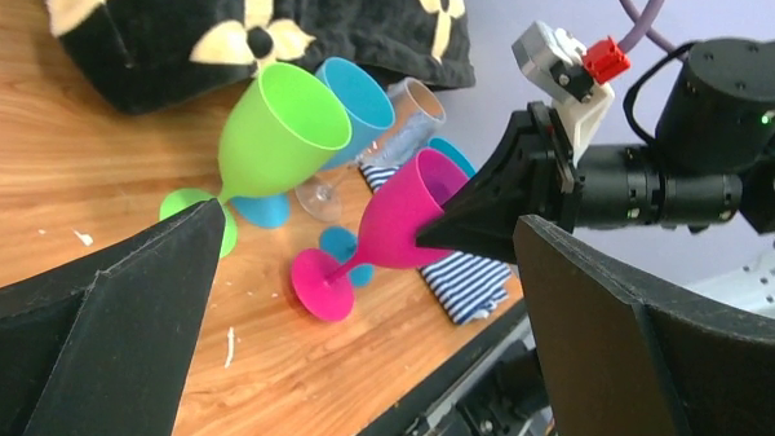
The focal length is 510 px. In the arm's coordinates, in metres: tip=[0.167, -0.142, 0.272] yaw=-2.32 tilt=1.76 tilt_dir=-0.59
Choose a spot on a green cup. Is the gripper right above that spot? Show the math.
Green cup: at (260, 159)
Spot straight below the gripper: below the picture
Gap right in the picture ≈ 0.008 m
Gap up in the picture ≈ 0.179 m
Picture right, in the arm's axes = (cos(yaw), sin(yaw)) = (cos(-2.32), sin(-2.32)) = (-0.681, -0.732)
Picture up, in the arm's axes = (-sin(yaw), cos(yaw)) = (0.732, -0.681)
Move = gap right × picture right + gap up × picture up = 0.008 × (-0.681, -0.732) + 0.179 × (0.732, -0.681) = (0.126, -0.128) m
Goal = tip + move = (0.167, -0.142) + (0.126, -0.128) = (0.293, -0.270) m
Length of the move = √(0.126² + (-0.128)²) = 0.180 m
Lined up (within 0.02 m)? 0.180 ≥ 0.02, so no
